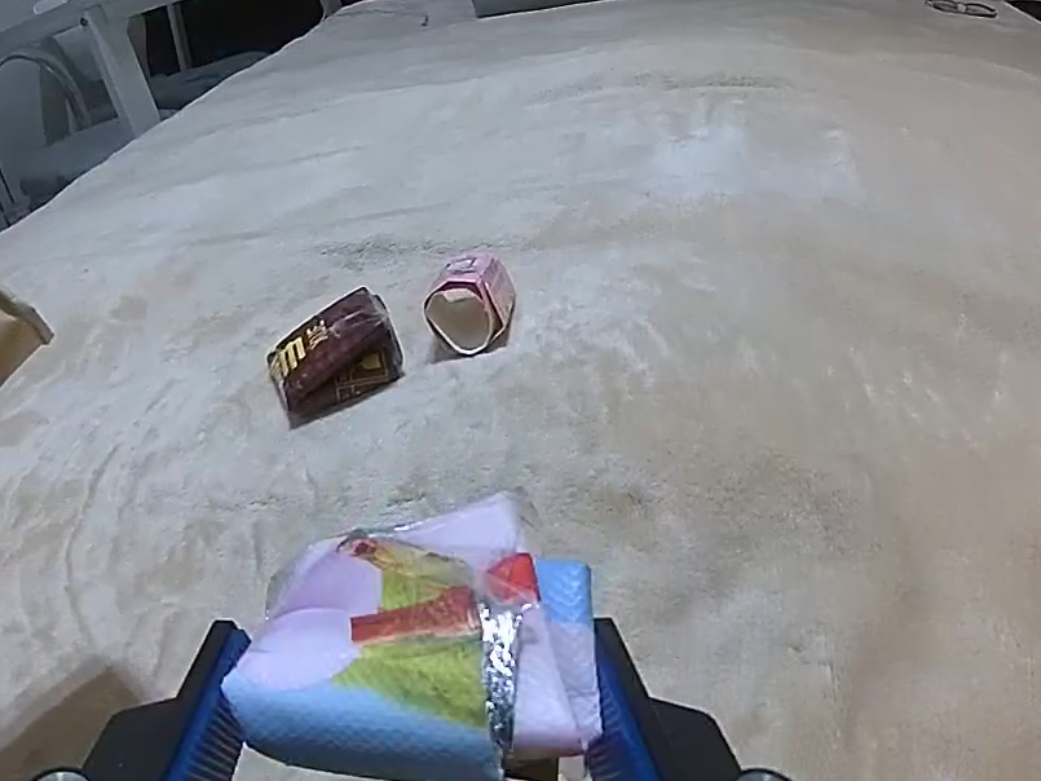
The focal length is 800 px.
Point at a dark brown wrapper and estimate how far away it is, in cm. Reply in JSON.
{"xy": [338, 365], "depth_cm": 32.7}
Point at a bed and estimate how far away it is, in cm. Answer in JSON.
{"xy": [867, 313], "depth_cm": 30.6}
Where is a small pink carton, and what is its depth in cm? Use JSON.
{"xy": [475, 303], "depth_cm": 32.2}
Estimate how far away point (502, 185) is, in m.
0.473
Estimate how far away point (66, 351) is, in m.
0.438
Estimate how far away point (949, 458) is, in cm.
23.3
